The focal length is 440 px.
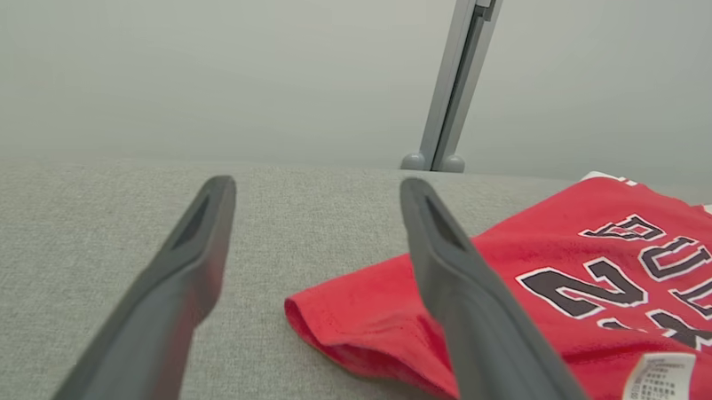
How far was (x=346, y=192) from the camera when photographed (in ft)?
1.274

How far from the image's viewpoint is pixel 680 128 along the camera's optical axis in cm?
77.6

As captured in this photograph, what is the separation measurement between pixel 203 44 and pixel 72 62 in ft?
0.653

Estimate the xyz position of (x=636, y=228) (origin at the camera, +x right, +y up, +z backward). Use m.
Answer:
(0.214, -0.021, -0.342)

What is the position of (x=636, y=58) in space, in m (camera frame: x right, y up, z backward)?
(0.451, 0.227, -0.694)

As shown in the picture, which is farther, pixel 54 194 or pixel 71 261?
pixel 54 194

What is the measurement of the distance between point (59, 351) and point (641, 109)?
0.862 m

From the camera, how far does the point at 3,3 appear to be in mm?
545

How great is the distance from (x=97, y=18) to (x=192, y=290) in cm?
65.9

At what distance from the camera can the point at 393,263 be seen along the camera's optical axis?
27.5cm

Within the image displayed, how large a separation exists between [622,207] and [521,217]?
88mm

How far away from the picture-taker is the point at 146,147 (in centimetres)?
68.8

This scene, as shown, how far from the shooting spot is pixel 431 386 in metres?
0.206

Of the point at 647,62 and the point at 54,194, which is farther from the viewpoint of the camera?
the point at 647,62

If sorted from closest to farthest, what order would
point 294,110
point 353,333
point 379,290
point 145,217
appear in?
point 353,333 < point 379,290 < point 145,217 < point 294,110

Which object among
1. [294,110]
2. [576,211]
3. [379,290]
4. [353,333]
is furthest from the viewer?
[294,110]

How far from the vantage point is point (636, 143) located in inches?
30.88

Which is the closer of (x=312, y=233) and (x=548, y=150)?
(x=312, y=233)

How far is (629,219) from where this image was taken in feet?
1.149

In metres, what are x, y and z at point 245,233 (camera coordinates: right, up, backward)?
(-0.080, -0.024, -0.314)

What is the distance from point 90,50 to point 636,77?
855mm

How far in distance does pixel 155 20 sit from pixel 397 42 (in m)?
0.352

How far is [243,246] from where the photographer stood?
0.987ft
